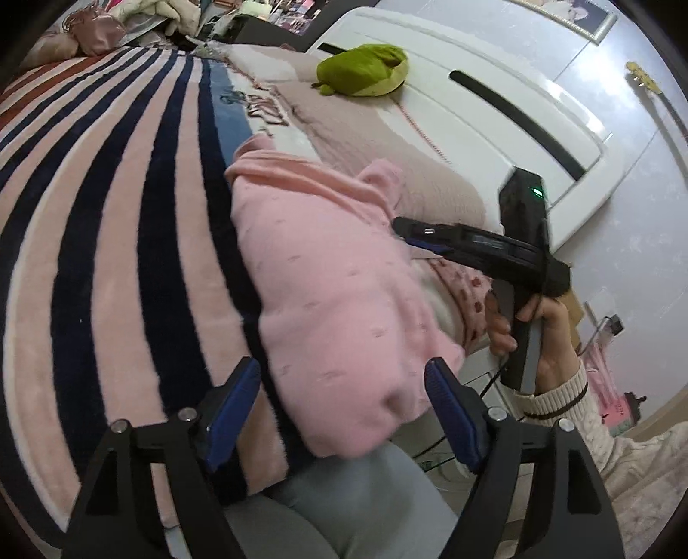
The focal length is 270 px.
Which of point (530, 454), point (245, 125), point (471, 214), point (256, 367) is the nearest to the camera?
point (530, 454)

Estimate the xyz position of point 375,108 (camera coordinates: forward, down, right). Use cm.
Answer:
(62.5, -52.6, 9.5)

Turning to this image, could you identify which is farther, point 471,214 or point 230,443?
point 471,214

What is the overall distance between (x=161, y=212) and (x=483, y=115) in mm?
826

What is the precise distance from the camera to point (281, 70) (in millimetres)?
614

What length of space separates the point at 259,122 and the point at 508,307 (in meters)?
0.467

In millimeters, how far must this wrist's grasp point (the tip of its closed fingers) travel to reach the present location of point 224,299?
75

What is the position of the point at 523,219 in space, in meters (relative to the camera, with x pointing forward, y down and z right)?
(0.179, -0.060, 0.153)

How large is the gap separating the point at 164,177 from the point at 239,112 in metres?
0.306

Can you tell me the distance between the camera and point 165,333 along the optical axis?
0.357ft

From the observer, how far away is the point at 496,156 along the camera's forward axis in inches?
22.32

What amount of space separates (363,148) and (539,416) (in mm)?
422

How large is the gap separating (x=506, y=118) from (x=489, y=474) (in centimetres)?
84.4

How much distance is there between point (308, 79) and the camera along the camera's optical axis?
2.055 ft

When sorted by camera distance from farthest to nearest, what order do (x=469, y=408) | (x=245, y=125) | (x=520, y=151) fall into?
(x=520, y=151)
(x=245, y=125)
(x=469, y=408)

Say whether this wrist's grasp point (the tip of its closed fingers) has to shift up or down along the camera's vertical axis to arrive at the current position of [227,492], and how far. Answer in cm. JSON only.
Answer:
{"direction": "down", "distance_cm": 5.8}

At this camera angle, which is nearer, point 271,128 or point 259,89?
point 271,128

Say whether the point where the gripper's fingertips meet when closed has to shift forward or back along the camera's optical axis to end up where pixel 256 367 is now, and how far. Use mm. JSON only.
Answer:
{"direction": "back", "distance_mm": 24}

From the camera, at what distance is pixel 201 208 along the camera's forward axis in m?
0.175

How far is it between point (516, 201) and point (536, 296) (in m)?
0.087

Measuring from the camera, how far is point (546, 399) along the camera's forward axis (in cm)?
17.4

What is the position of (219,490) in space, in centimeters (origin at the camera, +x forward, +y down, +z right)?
(8.4, 9.0, -5.6)

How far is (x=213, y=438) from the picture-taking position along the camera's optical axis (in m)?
0.064

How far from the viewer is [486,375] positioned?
42.5cm

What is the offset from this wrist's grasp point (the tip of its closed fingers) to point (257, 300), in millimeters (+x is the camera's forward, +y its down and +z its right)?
(25, -28, -52)

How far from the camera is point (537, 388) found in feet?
0.611
